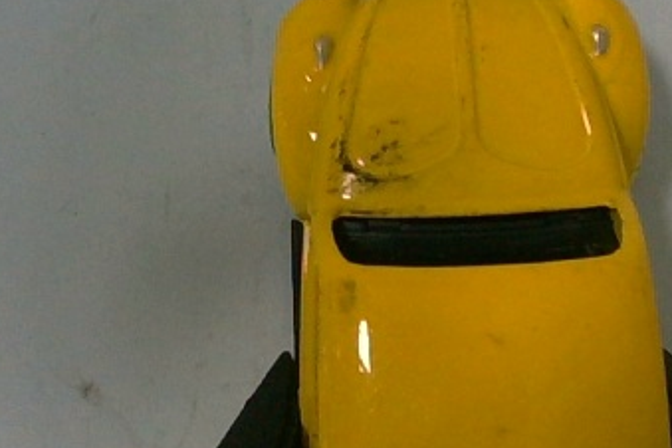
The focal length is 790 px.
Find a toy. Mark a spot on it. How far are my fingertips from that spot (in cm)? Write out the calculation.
Where the fingertips would meet: pixel (433, 367), depth ≈ 10.0 cm
Toy: pixel (460, 119), depth ≈ 8.9 cm
Ahead = object depth − fingertip depth = 8.9 − 10.0 = -1.1 cm
Right of the fingertips ≈ 0.2 cm
Down from the fingertips ≈ -3.0 cm
Total distance = √(ahead² + right² + down²) = √((-1.1)² + 0.2² + (-3.0)²) = 3.2 cm
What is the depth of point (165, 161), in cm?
12.0
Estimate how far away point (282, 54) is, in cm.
9.7
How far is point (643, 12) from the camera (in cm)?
12.8
